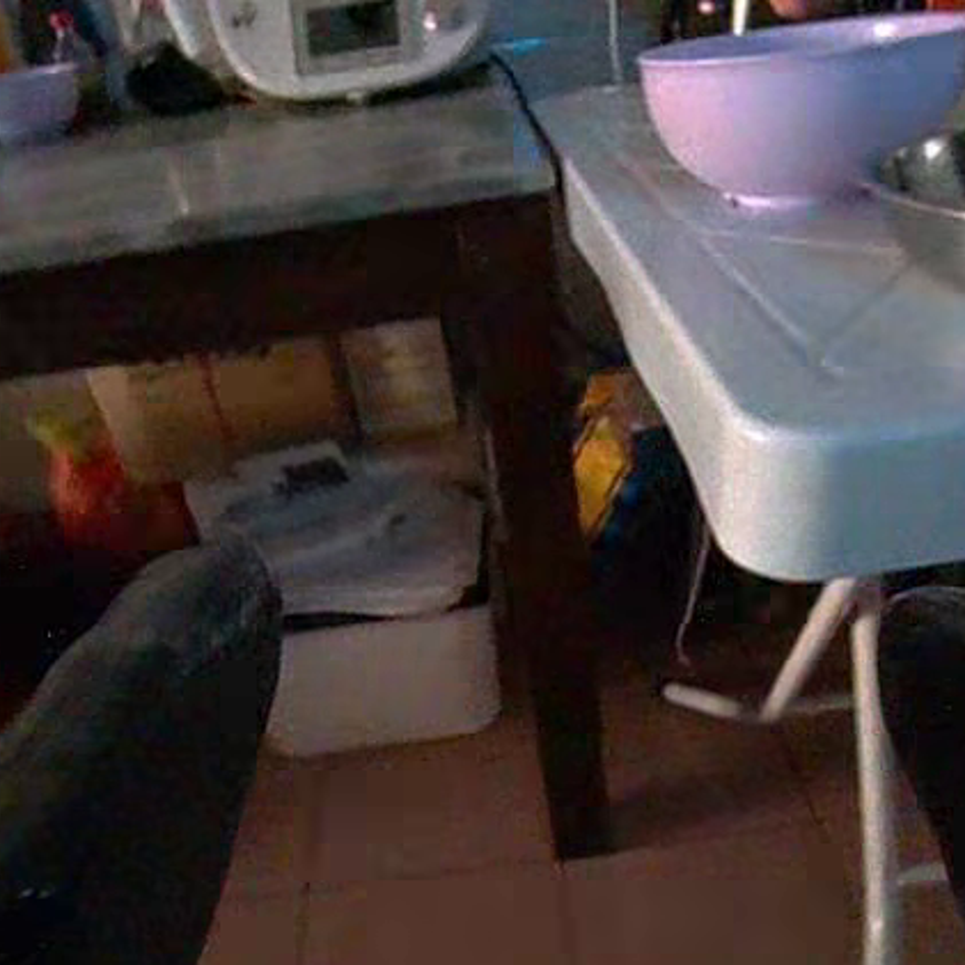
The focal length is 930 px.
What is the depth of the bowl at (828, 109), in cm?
37.5
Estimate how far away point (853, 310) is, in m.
0.290
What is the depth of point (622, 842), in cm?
101.2
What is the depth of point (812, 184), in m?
0.387
